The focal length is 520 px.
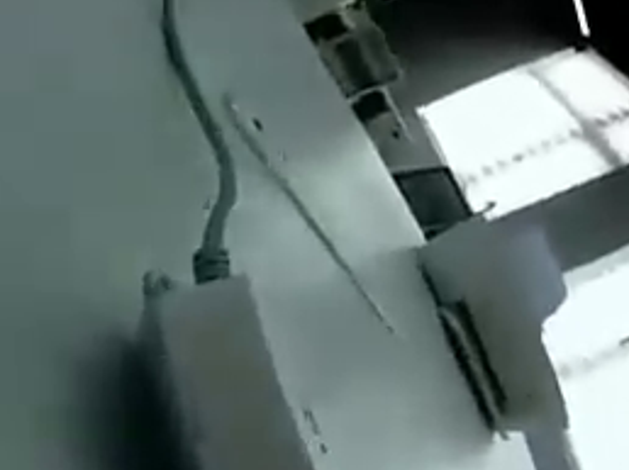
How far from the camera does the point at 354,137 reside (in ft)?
2.69

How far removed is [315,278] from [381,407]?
10.1 centimetres

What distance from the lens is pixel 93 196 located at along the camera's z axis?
162 mm

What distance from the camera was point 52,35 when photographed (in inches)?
6.72

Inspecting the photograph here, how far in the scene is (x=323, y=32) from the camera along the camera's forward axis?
3.00 m

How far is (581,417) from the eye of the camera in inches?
88.25

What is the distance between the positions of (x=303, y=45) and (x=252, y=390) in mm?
727

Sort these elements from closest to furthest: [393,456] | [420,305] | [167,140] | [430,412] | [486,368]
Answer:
[167,140]
[393,456]
[430,412]
[420,305]
[486,368]

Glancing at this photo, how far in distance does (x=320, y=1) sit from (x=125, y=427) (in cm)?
300.1

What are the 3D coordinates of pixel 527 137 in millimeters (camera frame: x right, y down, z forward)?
(1618, -805, 3701)

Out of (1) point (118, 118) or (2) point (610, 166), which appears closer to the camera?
(1) point (118, 118)

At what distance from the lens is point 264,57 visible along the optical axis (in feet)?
1.57

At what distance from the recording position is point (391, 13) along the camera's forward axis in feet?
19.06

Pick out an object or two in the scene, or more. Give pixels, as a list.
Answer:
- cord (171, 37)

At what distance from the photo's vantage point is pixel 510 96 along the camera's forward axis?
412.9 centimetres

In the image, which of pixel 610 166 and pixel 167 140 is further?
pixel 610 166

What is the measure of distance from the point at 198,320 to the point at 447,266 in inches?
32.29

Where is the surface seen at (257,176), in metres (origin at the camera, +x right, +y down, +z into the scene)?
(-0.036, -0.037, 0.318)
